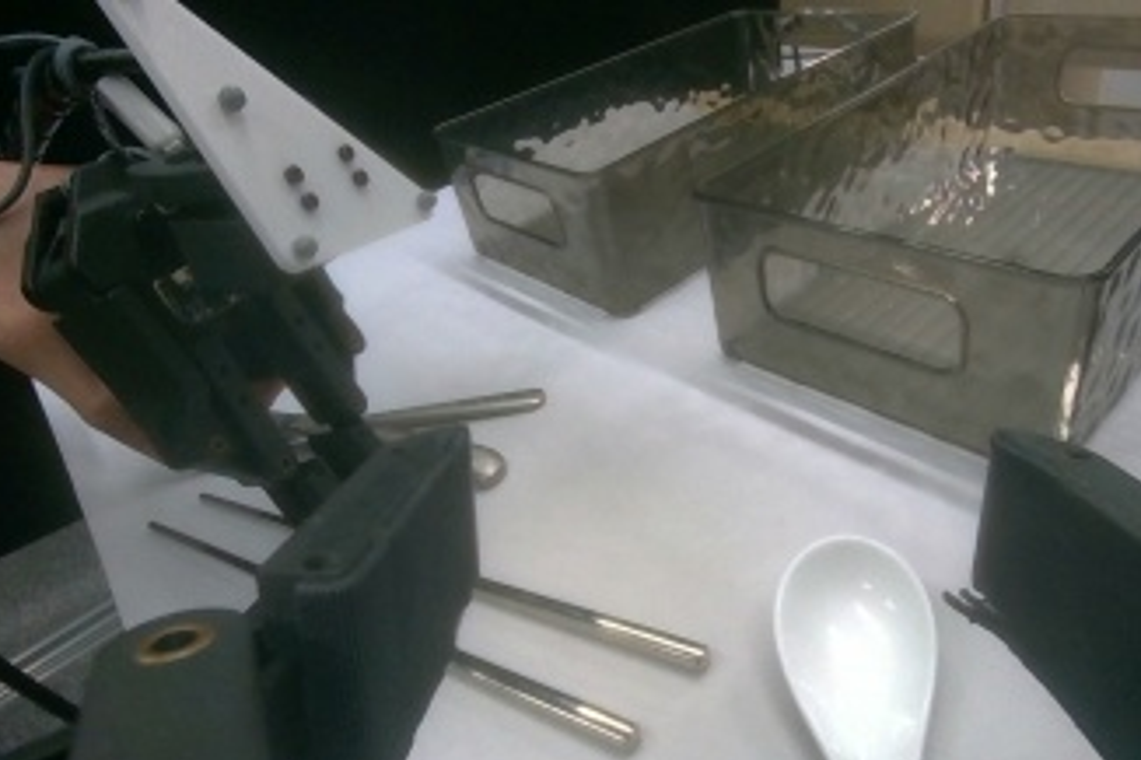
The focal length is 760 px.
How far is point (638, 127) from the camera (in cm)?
52.4
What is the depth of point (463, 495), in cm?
8.9
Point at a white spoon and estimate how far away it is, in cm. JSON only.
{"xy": [855, 625], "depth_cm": 21.6}
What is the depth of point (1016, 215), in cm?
39.2
